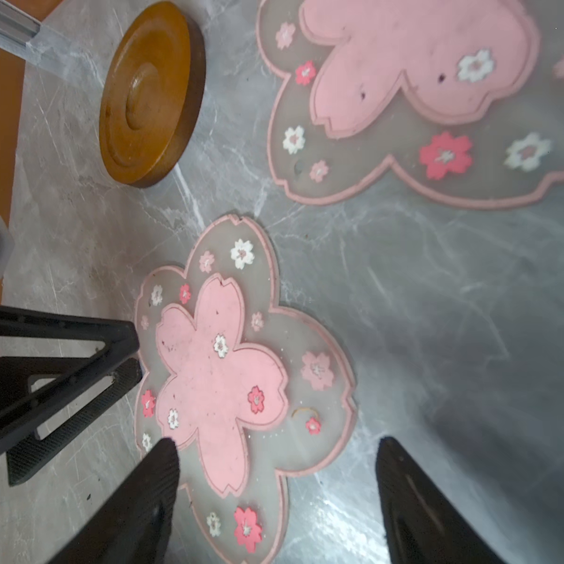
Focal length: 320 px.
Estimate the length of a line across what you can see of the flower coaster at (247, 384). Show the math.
True span ≈ 14.1 cm
Edges: (150, 273), (302, 475)
Span in pixels = sqrt((302 - 150)^2 + (475 - 273)^2) = 253 px
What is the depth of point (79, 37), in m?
0.307
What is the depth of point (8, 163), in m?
0.452
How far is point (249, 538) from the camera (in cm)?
14.5
